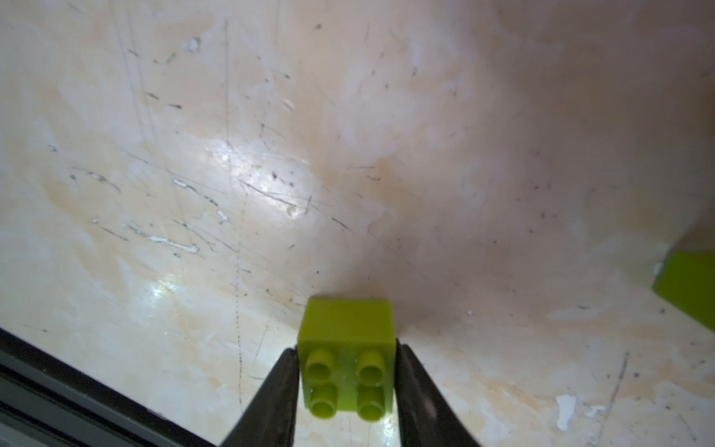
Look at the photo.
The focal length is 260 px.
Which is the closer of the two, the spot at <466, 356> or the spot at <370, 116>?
It looks like the spot at <370, 116> is nearer.

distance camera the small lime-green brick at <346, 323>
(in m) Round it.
The small lime-green brick at <346, 323> sits about 0.09 m away.

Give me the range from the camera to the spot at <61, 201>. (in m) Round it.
Maybe 0.09 m.

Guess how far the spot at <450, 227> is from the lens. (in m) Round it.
I'd estimate 0.09 m.

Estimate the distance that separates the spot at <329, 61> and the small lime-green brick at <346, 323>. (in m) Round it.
That's roughly 0.08 m.

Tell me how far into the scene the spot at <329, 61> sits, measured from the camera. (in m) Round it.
Approximately 0.07 m.

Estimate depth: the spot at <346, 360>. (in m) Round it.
That's 0.09 m.

